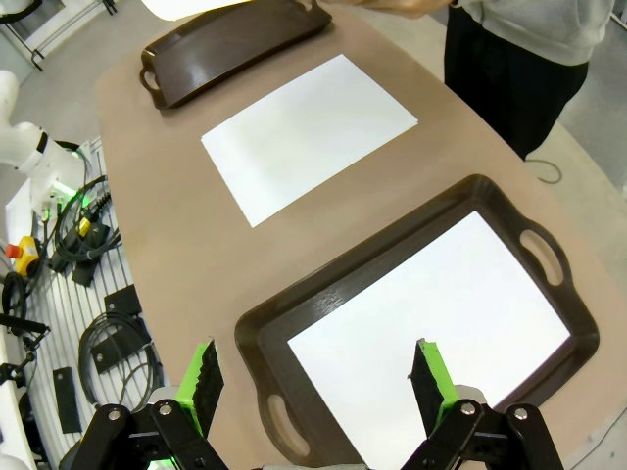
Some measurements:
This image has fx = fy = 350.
In this image, the depth of the filled tray near (265,328) is roughly 17 inches.
The direct distance between the filled tray near (265,328) and point (470,16) works out to 27 inches.
Looking through the camera, point (438,44) is about 68 inches away.
The actual distance between point (438,44) and point (242,51) is close to 62 inches.
Point (242,51) is at a depth of 25 inches.
The camera is separated from point (110,162) by 24 inches.
For point (353,271) versus point (563,119), closer to the camera is point (353,271).
Relative to the camera, point (468,241) sits at a depth of 17 inches.
